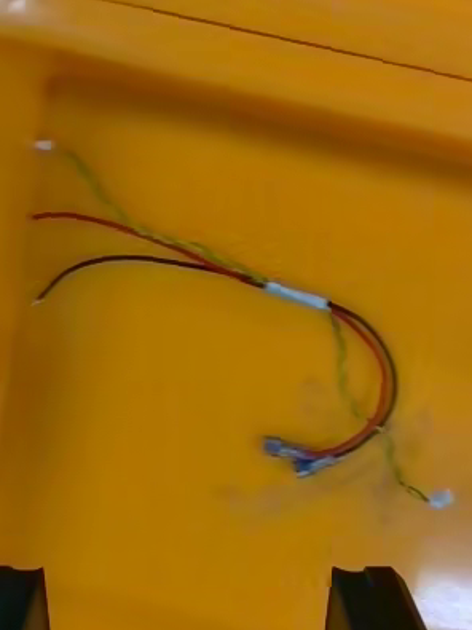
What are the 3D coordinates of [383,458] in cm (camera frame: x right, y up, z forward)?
(6.1, -6.0, 27.1)

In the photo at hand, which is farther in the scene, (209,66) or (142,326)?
(142,326)

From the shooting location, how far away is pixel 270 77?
16.8cm

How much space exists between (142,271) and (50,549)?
13.8cm

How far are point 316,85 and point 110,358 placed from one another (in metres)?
0.142

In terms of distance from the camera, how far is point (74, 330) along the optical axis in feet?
0.845

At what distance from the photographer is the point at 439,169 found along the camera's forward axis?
0.237 meters

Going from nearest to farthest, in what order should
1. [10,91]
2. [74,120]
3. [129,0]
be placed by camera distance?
[129,0], [10,91], [74,120]

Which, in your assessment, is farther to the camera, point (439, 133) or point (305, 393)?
point (305, 393)

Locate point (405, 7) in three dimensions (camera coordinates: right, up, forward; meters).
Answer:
(0.045, 0.081, 0.165)

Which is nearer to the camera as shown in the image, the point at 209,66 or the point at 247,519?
the point at 209,66

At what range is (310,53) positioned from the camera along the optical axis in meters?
0.167

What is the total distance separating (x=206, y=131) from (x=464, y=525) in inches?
7.76

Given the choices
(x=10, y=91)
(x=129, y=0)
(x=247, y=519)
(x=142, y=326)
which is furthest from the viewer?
(x=247, y=519)

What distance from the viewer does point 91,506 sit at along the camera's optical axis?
0.280 metres

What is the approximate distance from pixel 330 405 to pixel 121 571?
0.405 feet

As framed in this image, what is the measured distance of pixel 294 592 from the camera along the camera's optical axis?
0.953 ft

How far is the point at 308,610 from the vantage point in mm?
293

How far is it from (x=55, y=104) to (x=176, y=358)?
0.364 ft

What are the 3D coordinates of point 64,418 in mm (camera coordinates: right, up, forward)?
(-74, -44, 269)

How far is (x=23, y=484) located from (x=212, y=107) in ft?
0.596

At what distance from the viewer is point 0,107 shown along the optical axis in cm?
19.8

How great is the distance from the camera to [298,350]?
0.846ft
